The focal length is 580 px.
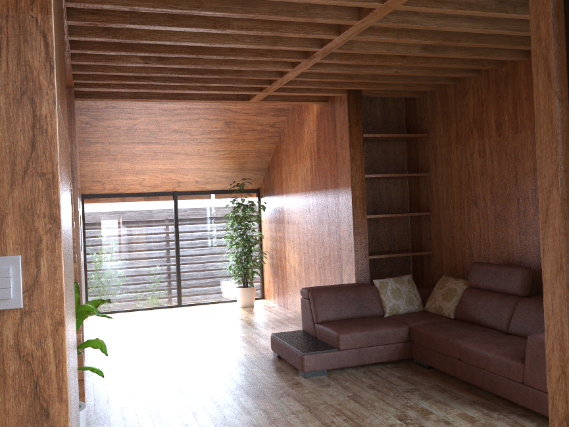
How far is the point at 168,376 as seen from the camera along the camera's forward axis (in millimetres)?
4520

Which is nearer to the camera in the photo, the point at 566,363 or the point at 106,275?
the point at 566,363

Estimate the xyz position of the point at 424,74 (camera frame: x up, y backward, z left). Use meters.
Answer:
(1.13, -4.71, -1.13)

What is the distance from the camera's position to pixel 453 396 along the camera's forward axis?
3.79 metres

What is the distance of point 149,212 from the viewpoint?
305 inches

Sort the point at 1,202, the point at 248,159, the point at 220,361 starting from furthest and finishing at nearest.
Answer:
1. the point at 248,159
2. the point at 220,361
3. the point at 1,202

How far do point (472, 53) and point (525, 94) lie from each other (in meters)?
0.56

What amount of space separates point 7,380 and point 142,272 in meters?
6.45

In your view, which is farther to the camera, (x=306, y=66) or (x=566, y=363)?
(x=306, y=66)

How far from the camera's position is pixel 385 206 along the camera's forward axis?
235 inches

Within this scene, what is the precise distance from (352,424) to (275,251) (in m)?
4.32

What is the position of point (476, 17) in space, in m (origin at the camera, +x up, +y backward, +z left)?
(1.19, -3.54, -1.17)

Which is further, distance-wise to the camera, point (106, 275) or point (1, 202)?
point (106, 275)

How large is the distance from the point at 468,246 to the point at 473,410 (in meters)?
1.90

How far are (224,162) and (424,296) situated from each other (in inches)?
130

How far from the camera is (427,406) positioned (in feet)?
11.9

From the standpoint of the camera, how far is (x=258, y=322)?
6566mm

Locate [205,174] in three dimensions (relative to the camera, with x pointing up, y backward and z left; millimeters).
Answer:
(510, -7640, 1037)

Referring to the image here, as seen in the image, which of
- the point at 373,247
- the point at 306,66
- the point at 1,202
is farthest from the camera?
the point at 373,247

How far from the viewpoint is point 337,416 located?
139 inches

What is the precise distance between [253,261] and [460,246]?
120 inches

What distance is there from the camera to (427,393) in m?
3.86

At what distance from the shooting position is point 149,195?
773cm
